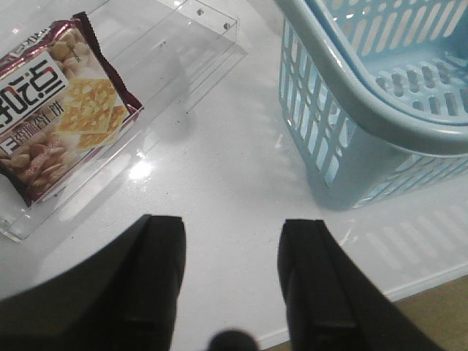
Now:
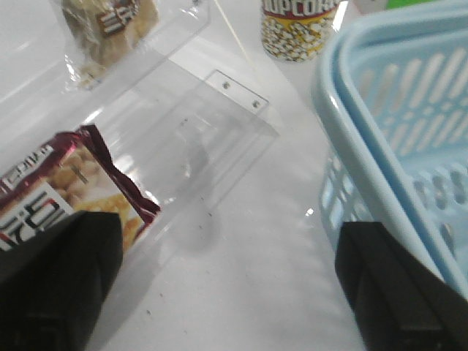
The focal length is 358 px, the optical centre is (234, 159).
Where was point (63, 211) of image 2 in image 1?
[60, 81]
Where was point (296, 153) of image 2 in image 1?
[261, 66]
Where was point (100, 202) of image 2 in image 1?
[91, 83]
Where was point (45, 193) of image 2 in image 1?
[46, 61]
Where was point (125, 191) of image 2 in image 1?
[112, 81]
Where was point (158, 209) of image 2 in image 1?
[141, 106]
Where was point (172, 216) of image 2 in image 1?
[153, 115]
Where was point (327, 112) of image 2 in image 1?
out of view
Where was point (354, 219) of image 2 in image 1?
[298, 84]
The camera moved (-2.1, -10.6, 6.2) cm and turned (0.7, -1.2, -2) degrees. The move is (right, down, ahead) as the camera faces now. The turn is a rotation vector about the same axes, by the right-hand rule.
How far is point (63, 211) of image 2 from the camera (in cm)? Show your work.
In image 1: (60, 81)
Lens distortion: small
With the camera's turn undone = (60, 81) rotated by (-0.7, 1.2, 2) degrees = (72, 80)
Parallax in y = 80 - 211 = -131 px
Pixels from centre = 80 - 159 = -79 px
Depth = (focal length * move down - pixels from centre * move ahead) / parallax = (358 * (-10.6) - (-79) * 6.2) / (-131) = (-3794.8 - (-489.8)) / (-131) = -3305 / (-131) = 25.2 cm
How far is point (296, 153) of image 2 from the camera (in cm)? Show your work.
In image 1: (261, 66)
Lens distortion: small
With the camera's turn undone = (261, 66) rotated by (-0.7, 1.2, 2) degrees = (272, 72)
Parallax in y = 72 - 153 = -81 px
Pixels from centre = 72 - 159 = -87 px
Depth = (focal length * move down - pixels from centre * move ahead) / parallax = (358 * (-10.6) - (-87) * 6.2) / (-81) = (-3794.8 - (-539.4)) / (-81) = -3255.4 / (-81) = 40.2 cm
